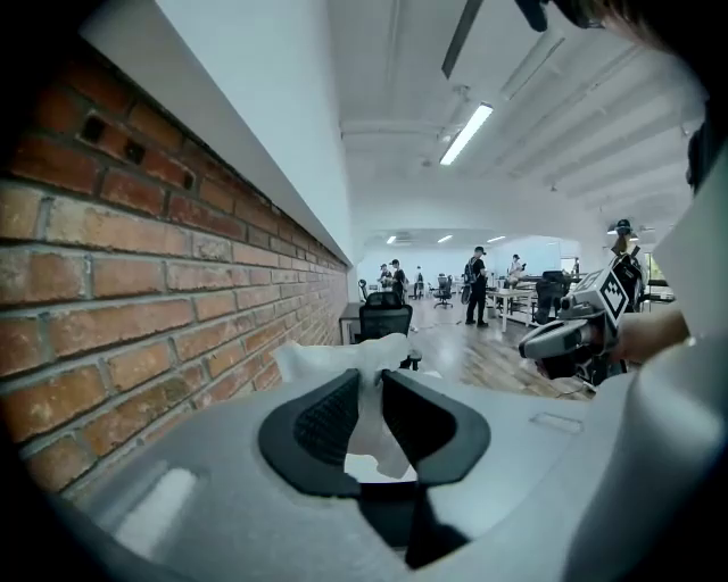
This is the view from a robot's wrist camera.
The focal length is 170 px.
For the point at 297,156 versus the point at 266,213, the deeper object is the point at 266,213.
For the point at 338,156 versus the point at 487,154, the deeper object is the point at 487,154.
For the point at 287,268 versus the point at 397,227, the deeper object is the point at 397,227.
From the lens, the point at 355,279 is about 3.22 m away.
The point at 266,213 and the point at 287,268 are 0.24 m apart.
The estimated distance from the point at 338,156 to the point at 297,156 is 1.20 m.
